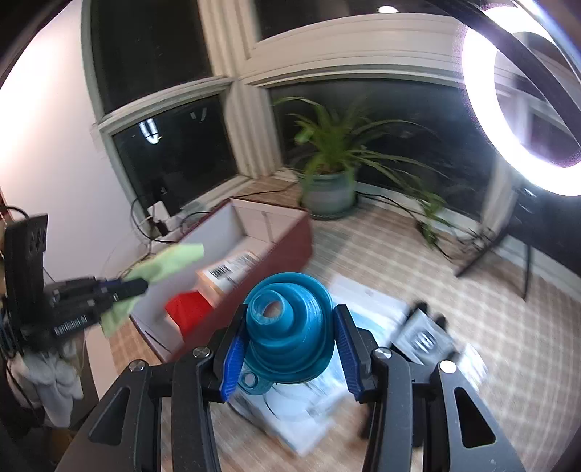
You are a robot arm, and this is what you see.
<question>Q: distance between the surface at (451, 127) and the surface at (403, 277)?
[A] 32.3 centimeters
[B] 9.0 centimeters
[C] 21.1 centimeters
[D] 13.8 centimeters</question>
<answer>A</answer>
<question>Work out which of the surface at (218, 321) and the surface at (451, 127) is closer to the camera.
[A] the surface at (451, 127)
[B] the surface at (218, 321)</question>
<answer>B</answer>
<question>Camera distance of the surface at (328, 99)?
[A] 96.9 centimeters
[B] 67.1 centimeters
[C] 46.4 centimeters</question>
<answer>C</answer>
